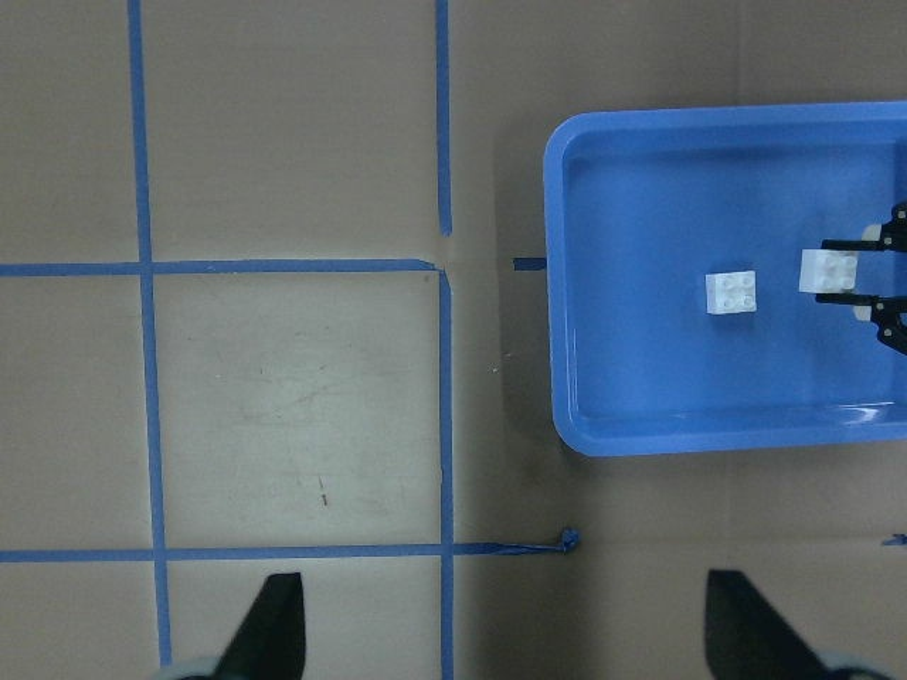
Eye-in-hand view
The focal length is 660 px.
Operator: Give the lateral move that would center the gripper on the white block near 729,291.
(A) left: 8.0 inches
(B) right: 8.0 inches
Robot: (B)
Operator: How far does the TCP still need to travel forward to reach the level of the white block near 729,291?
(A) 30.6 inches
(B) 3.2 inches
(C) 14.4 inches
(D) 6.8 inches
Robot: (C)
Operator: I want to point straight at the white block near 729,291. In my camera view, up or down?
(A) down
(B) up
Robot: (B)
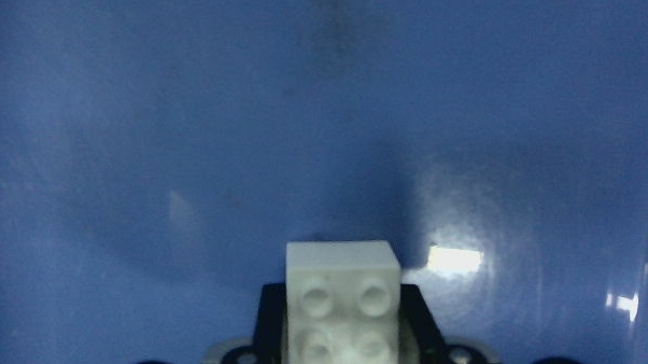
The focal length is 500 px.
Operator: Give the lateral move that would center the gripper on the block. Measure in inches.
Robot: left: 0.1 inches
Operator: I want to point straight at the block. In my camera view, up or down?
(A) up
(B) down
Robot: (A)
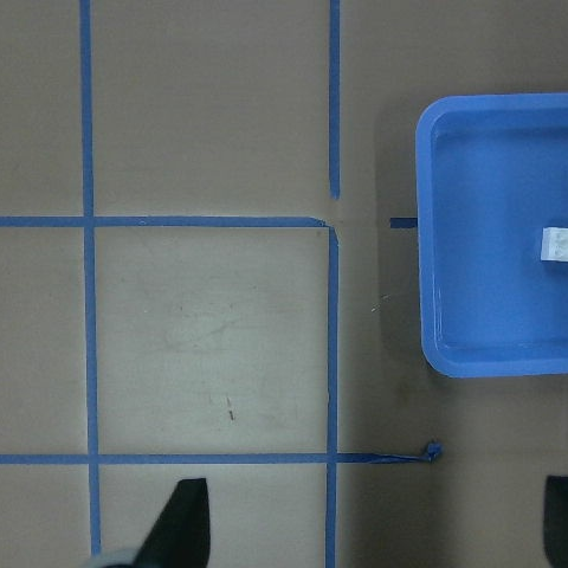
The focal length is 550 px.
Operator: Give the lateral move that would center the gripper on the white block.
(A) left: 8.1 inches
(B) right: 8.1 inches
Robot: (B)
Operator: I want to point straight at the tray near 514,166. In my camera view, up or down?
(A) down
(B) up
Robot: (B)
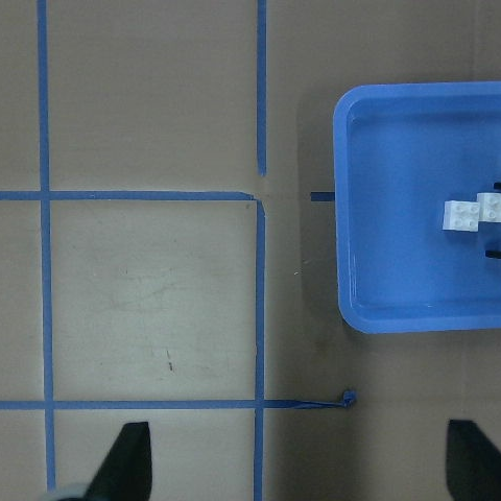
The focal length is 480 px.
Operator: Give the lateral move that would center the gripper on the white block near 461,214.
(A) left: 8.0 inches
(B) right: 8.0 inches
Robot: (B)
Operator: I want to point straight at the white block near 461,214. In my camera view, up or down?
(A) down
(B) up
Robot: (B)
